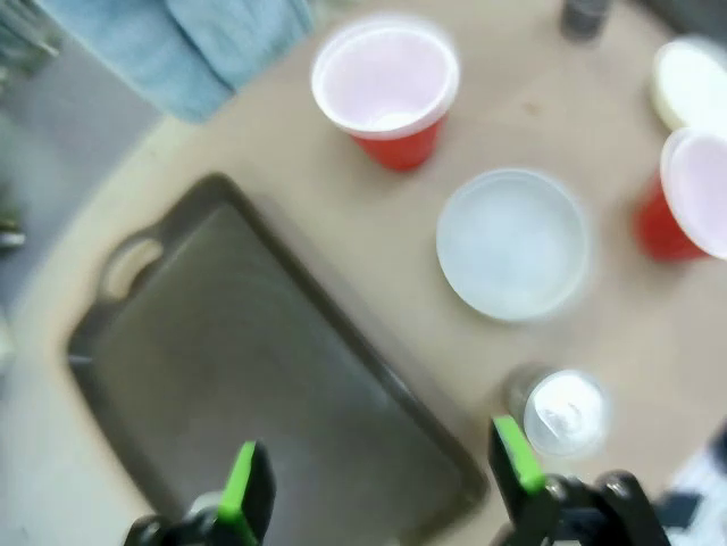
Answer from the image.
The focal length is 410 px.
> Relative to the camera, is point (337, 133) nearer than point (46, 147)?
Yes.
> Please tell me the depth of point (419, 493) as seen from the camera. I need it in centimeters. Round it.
31
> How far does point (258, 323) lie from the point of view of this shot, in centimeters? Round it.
33
